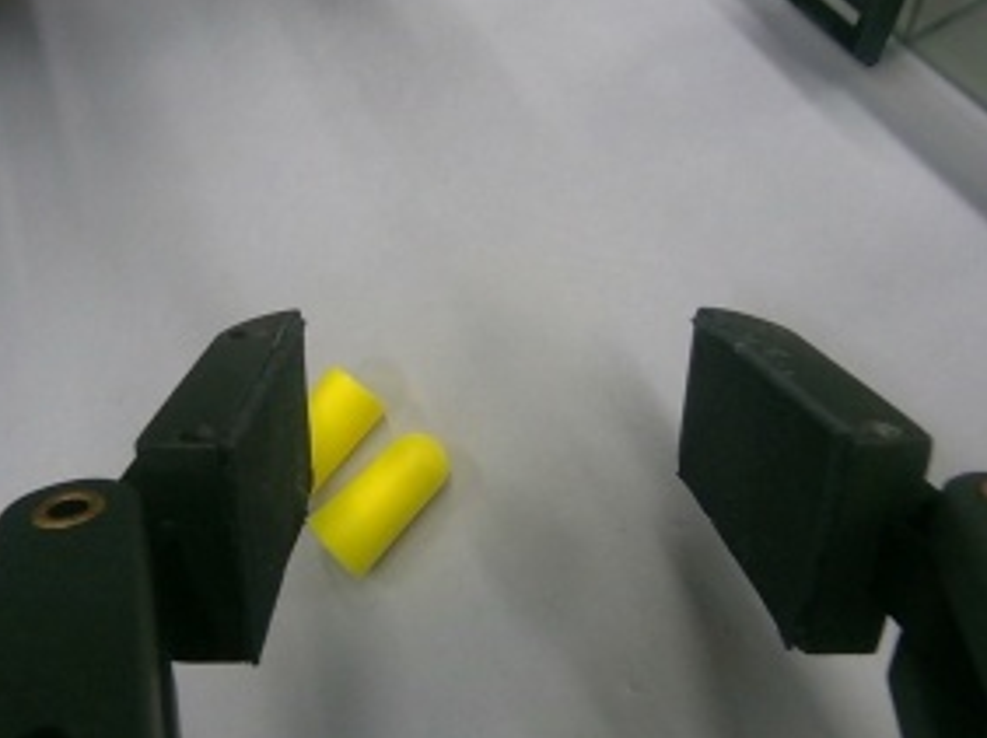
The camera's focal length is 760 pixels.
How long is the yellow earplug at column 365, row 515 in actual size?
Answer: 0.9 inches
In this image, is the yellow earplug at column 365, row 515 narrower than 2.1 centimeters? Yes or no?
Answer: Yes
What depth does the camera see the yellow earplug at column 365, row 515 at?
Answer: 4.7 inches
